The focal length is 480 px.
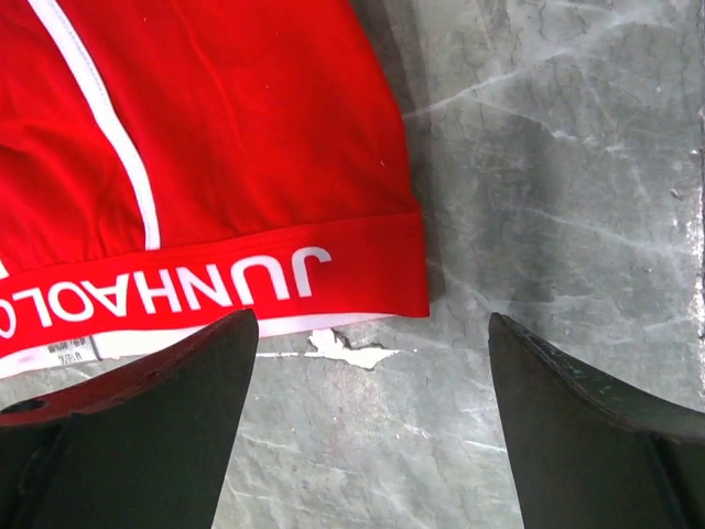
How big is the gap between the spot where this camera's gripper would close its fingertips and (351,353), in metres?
0.04

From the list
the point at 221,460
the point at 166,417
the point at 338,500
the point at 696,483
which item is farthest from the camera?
the point at 338,500

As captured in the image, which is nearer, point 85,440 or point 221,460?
point 85,440

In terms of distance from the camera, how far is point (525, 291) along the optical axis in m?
0.15

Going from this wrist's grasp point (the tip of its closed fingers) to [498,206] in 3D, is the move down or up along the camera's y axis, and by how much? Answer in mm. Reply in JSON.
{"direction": "up", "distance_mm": 37}

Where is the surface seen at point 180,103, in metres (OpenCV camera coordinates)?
(-0.062, -0.058, 0.177)

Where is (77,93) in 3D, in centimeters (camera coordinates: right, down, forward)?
(-10.2, -6.4, 18.5)

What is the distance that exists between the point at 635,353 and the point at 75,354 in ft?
0.77

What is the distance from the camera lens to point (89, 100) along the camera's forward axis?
0.18m

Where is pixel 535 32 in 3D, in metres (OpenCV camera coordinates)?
(0.054, -0.068, 0.136)

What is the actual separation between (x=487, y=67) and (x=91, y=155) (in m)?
0.15

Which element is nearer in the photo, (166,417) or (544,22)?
(166,417)

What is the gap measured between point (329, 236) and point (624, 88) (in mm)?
103

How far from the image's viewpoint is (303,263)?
0.576 feet

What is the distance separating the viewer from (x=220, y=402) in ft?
0.40

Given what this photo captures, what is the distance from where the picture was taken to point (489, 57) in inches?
5.59

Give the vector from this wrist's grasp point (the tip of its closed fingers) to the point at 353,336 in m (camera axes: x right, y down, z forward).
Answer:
(-0.006, 0.009, 0.031)

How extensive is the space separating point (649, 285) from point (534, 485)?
0.255 feet

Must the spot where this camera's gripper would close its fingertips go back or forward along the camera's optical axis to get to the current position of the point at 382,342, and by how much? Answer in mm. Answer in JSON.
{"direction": "forward", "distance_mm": 27}

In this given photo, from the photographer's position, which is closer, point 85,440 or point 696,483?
point 696,483

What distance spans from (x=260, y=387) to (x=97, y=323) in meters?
0.08

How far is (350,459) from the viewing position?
19.3 centimetres

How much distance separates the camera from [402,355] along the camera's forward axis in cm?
17.4

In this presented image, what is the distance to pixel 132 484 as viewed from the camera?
8.1 centimetres

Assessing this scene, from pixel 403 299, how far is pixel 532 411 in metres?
0.07

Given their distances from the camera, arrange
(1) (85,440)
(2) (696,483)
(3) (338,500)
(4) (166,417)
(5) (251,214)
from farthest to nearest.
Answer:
1. (3) (338,500)
2. (5) (251,214)
3. (4) (166,417)
4. (1) (85,440)
5. (2) (696,483)

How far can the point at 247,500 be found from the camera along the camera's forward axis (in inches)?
8.60
